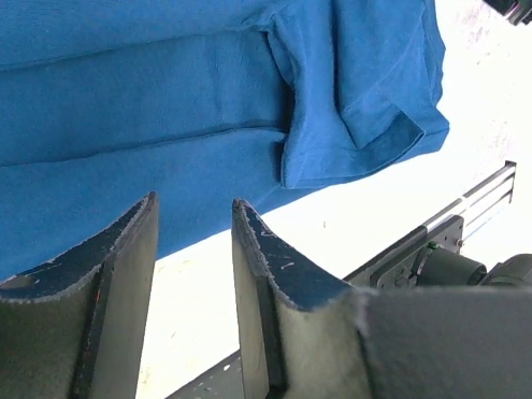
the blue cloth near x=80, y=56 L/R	Left
